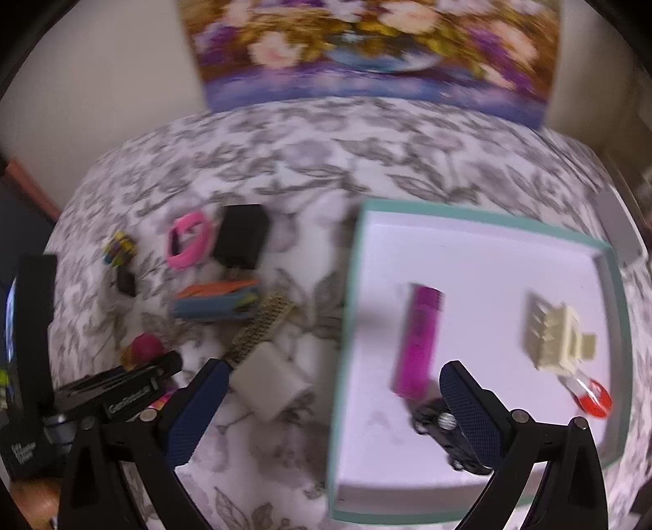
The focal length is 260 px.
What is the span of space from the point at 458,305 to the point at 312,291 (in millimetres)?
117

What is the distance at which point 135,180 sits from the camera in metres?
0.34

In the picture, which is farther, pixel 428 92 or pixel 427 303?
pixel 428 92

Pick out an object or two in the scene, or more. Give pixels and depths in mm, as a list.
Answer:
- tray (348, 326): 155 mm

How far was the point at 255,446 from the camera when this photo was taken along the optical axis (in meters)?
0.15

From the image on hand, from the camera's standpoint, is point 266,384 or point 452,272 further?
point 452,272

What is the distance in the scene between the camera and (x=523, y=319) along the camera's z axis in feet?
0.53

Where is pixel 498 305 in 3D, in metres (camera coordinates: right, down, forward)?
(0.140, 0.030, 0.171)

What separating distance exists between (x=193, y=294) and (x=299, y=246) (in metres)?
0.10

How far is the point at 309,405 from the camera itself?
16.2 cm

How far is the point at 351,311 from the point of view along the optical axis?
0.16 meters

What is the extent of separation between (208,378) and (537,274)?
0.26 meters

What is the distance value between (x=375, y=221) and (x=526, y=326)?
0.16 metres

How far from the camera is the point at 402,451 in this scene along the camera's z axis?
5.30 inches

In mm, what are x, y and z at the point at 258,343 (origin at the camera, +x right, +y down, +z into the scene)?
(-49, 56, 173)

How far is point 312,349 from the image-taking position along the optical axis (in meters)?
0.18

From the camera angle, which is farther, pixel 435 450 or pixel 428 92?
pixel 428 92

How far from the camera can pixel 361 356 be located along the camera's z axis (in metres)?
0.17
